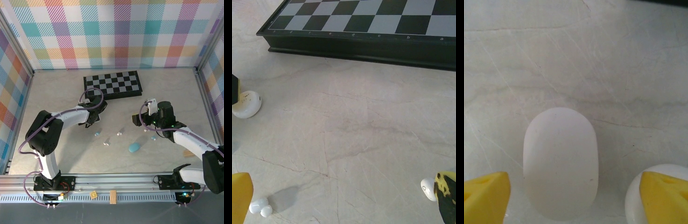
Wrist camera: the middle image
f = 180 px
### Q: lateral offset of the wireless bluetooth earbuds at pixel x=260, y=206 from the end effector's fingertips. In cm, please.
9.7 cm to the left.

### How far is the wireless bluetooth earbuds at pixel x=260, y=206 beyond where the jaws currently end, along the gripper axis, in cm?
7.8 cm.

